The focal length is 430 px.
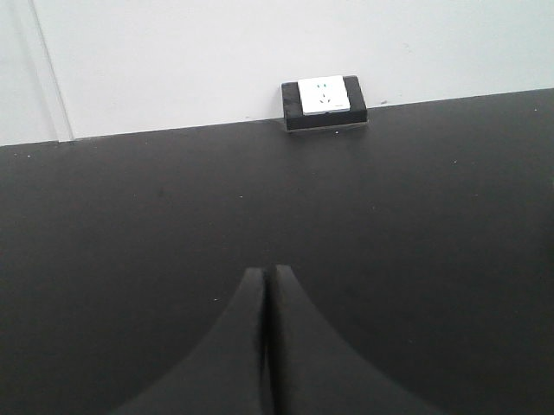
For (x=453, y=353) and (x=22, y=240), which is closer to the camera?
(x=453, y=353)

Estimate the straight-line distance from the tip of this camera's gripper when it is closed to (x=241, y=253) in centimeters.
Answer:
31.8

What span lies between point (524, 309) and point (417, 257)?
0.316 feet

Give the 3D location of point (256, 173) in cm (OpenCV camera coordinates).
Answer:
(-1.6, -2.0, 61.7)

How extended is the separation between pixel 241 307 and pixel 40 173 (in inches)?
27.72

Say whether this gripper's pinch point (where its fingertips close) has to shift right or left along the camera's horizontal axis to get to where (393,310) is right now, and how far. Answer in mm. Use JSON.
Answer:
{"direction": "right", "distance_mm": 100}

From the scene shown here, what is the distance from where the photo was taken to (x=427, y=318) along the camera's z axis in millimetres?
331

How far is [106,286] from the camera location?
406 mm

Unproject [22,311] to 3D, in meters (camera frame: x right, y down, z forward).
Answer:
(-0.219, 0.112, 0.383)

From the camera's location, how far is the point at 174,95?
0.839m

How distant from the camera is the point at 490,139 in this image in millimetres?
652

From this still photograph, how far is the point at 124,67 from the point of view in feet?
2.647

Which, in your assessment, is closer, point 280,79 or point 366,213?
point 366,213

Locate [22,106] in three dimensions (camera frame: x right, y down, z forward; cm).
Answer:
(-47.3, -15.5, 82.6)

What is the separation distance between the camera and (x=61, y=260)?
45.3cm

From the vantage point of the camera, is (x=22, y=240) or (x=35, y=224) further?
(x=35, y=224)

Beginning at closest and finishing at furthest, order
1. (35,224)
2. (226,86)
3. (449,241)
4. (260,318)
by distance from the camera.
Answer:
(260,318) < (449,241) < (35,224) < (226,86)

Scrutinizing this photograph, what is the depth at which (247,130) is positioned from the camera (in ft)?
2.640

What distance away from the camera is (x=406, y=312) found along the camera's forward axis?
0.339 metres

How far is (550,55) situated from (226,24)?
0.639 m

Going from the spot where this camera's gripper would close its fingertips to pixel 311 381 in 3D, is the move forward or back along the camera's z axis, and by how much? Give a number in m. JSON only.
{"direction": "back", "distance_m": 0.055}

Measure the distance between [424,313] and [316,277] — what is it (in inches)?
3.77

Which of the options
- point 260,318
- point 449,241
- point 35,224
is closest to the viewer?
point 260,318

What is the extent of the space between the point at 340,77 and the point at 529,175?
0.399m

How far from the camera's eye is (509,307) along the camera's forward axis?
1.096ft

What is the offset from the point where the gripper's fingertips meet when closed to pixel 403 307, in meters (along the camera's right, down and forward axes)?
(0.109, 0.067, 0.224)

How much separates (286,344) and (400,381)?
241mm
